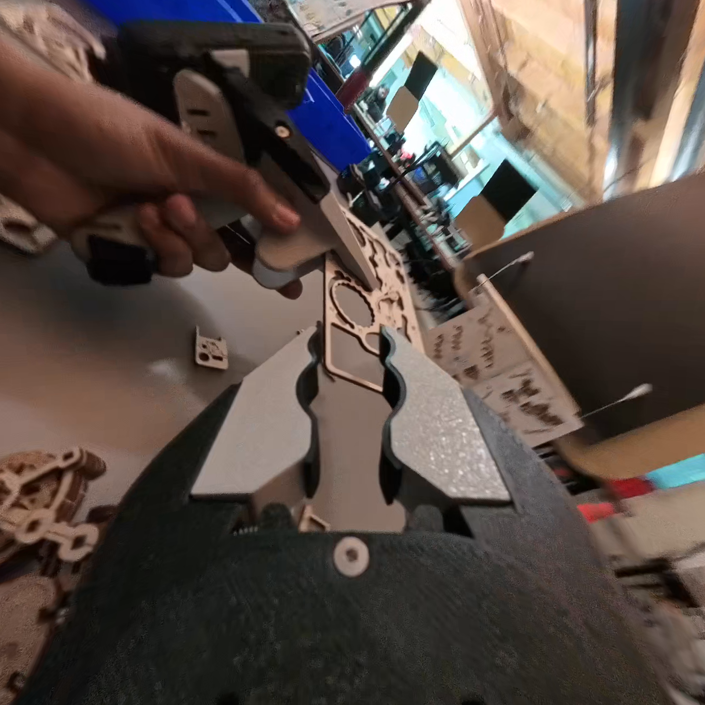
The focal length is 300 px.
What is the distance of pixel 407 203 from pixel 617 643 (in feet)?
7.796

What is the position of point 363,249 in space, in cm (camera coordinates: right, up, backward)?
(0.8, 7.2, -20.8)

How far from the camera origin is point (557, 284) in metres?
0.397

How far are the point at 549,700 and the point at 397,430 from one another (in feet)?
0.161

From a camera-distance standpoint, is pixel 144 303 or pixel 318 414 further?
pixel 318 414

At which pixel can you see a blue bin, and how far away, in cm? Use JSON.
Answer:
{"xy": [328, 118], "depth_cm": 73.2}

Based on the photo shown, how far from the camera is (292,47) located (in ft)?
0.631

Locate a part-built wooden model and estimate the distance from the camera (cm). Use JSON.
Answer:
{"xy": [42, 496], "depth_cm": 9.9}

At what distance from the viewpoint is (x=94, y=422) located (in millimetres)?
142

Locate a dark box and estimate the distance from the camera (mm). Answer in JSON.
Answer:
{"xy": [591, 286], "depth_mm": 386}

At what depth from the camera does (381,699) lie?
0.037 m

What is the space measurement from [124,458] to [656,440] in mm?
469

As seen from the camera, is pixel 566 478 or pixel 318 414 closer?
pixel 318 414

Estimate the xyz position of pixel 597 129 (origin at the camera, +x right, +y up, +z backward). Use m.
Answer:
(3.496, 3.172, -4.212)

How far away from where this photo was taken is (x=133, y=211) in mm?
148

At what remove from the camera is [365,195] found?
714 millimetres

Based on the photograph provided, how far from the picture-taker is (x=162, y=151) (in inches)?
5.49

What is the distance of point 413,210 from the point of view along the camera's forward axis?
6.832 ft

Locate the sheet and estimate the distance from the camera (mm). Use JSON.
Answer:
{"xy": [387, 303], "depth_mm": 207}

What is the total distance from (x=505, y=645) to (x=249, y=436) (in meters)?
0.062

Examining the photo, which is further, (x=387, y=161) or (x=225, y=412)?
(x=387, y=161)
